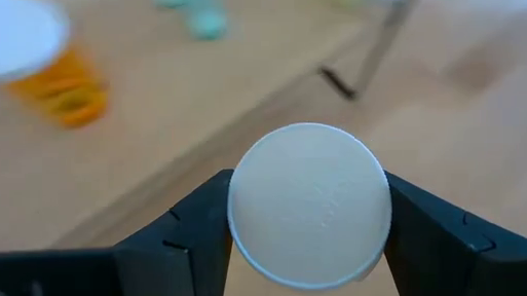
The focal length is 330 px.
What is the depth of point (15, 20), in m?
0.15
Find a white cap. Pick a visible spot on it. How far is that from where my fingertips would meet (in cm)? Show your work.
Where the fingertips would meet: pixel (306, 190), depth: about 11.0 cm
White cap: pixel (309, 206), depth: about 9.1 cm
Forward = object depth - fingertip depth = 9.1 - 11.0 = -1.9 cm
Right of the fingertips: about -0.1 cm
Down from the fingertips: about 0.1 cm
Distance = sqrt(forward^2 + right^2 + down^2) = sqrt((-1.9)^2 + (-0.1)^2 + 0.1^2) = 1.9 cm
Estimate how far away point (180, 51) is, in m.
0.23
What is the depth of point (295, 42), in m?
0.23
